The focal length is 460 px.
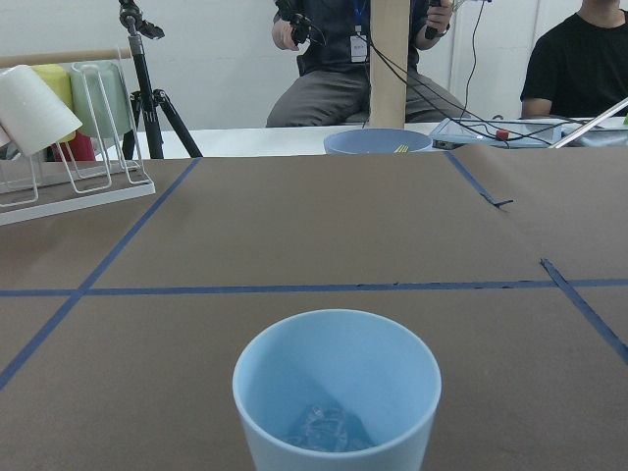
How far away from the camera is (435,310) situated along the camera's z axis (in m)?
0.35

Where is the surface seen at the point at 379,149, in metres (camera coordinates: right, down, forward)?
(0.128, -0.175, 0.905)

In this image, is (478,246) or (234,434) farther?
(478,246)

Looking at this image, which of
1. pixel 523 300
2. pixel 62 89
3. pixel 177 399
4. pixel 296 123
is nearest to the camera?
pixel 177 399

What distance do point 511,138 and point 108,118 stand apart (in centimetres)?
86.0

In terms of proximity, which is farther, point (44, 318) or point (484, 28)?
point (484, 28)

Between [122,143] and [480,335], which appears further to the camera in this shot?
[122,143]

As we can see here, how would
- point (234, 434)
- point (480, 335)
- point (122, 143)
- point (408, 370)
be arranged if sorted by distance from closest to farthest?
point (408, 370), point (234, 434), point (480, 335), point (122, 143)

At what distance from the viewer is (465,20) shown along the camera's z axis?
93.76 inches

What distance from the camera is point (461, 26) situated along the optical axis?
7.860ft

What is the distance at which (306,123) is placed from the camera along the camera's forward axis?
1464 mm

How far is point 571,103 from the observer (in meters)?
1.60

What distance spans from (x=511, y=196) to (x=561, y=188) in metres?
0.07

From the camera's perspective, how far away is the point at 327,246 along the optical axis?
448 millimetres

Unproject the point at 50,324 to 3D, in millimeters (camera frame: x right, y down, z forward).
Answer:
(-202, 66, 349)

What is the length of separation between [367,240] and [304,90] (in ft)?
3.84

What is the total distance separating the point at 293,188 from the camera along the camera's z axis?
59.8 centimetres

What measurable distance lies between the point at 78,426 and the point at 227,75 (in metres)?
2.45

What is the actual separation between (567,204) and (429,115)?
1.02m

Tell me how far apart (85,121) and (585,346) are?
58.8cm

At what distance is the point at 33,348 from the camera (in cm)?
32.3

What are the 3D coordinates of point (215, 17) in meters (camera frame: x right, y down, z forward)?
(-0.510, -1.138, 2.347)

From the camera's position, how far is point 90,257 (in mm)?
444
